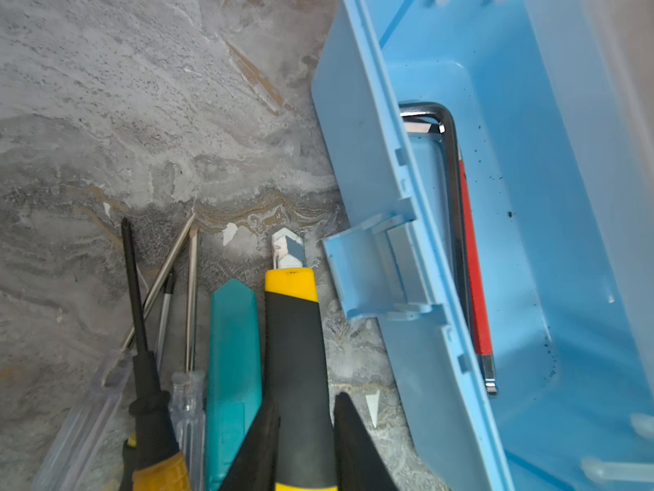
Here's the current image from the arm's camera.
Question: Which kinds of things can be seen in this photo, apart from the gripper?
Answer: Screwdrivers, utility knives, a bent metal tool, a blue box

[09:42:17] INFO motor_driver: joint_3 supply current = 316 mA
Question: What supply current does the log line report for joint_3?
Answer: 316 mA

Question: From the camera, how far is the teal cutter at pixel 234,361?
Answer: Around 5.5 inches.

Question: Compute the depth of the black-shafted screwdriver at pixel 142,340 in camera coordinates.
Answer: Around 4.8 inches.

Question: What's the camera's distance to the black-and-yellow utility knife at pixel 295,340?
Answer: Around 5.8 inches.

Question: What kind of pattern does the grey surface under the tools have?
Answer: Mottled, stone-like swirls

Question: How distant is the black-and-yellow utility knife at pixel 295,340 from the spot at pixel 61,388?
Answer: Around 4.4 inches.

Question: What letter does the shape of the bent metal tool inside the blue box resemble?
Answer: The letter L

